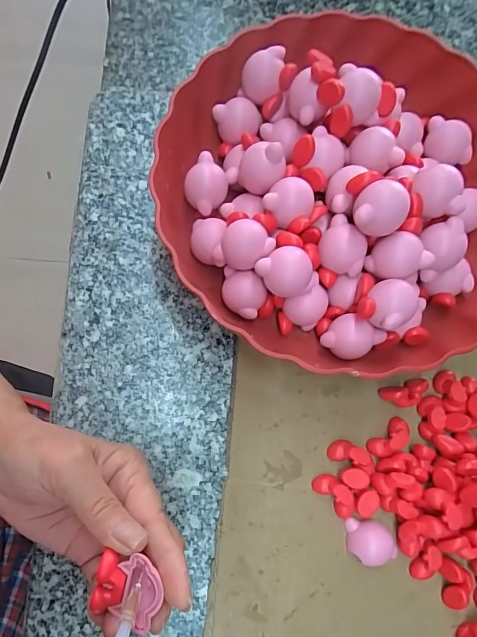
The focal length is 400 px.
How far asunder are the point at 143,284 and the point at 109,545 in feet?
0.583

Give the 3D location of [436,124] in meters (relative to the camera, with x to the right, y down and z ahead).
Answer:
(0.132, -0.126, 0.334)

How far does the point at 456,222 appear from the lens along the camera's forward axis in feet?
0.906

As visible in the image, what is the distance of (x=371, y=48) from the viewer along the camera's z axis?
340mm

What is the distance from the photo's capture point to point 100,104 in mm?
332

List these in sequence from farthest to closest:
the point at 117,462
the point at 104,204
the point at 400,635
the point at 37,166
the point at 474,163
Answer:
1. the point at 37,166
2. the point at 474,163
3. the point at 104,204
4. the point at 400,635
5. the point at 117,462

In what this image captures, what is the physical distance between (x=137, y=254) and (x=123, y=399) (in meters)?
0.105

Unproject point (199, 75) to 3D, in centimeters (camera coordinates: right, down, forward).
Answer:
(-3.0, -15.0, 29.4)

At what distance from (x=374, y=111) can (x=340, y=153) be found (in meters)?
0.030

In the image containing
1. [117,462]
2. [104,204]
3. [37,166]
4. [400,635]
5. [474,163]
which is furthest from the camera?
[37,166]

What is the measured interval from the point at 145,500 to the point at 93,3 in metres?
1.439

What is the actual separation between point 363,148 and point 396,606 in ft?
0.973

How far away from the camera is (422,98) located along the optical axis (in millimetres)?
348

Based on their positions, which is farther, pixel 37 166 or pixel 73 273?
pixel 37 166

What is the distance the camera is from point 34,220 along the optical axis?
42.03 inches

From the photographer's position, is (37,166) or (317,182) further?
(37,166)

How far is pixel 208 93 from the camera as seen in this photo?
308 mm

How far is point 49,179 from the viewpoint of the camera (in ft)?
3.808

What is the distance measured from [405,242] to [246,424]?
0.146 m

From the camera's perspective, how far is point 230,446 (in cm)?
26.3

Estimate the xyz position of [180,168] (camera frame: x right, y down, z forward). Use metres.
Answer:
(-0.045, -0.099, 0.304)

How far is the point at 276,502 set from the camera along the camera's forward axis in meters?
0.254

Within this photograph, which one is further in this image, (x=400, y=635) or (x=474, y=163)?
(x=474, y=163)
